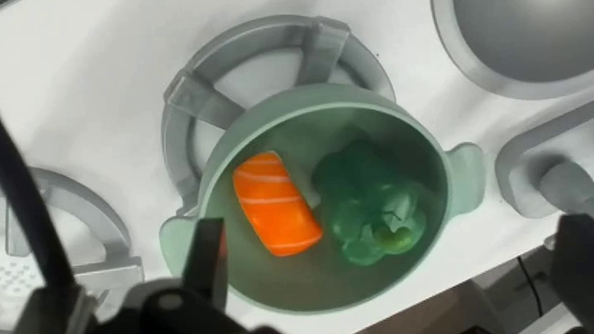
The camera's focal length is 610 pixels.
Query: How long is it, the striped orange toy (mm)?
Result: about 53 mm
Query: With the gripper opened to 40 mm, will the striped orange toy fit between the fingers?
Result: yes
Query: Quick check: the green pepper wider than 80 mm?
Result: no
Query: Estimate the true distance between the striped orange toy seen at [277, 205] and the green pepper seen at [363, 189]. (Unit: mm)
Result: about 41 mm
